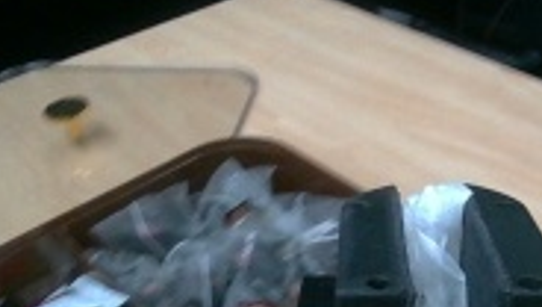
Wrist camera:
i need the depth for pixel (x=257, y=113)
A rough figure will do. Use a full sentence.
The distance between the lens and pixel (x=257, y=113) is 542 mm.
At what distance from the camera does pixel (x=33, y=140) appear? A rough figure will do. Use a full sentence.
Along the camera's viewing axis, pixel (x=33, y=140) is 544 mm out.
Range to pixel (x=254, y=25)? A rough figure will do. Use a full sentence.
Along the camera's viewing axis, pixel (x=254, y=25) is 691 mm out.
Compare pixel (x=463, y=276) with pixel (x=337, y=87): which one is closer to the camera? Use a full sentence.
Between pixel (x=463, y=276) and pixel (x=337, y=87), the one that comes first in depth is pixel (x=463, y=276).
